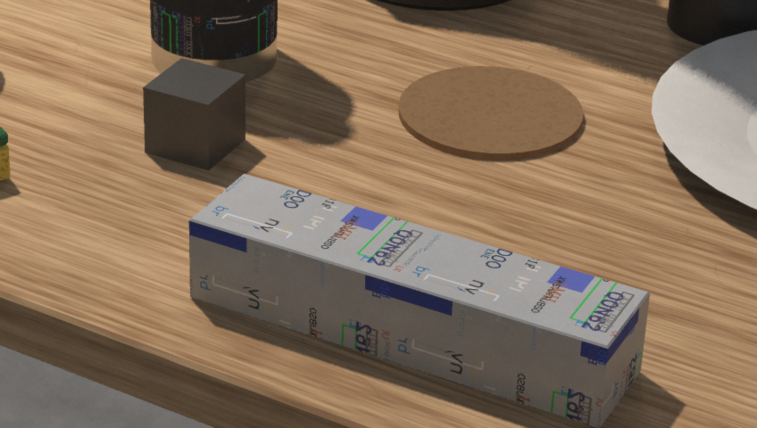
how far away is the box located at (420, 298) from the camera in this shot Somewhere near 86.4 cm.
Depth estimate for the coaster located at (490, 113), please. 107.1 cm, roughly.
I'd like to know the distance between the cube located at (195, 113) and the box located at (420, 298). Roughly 19.6 cm.
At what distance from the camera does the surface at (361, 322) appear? It's about 88.4 cm away.
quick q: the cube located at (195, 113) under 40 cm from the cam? no
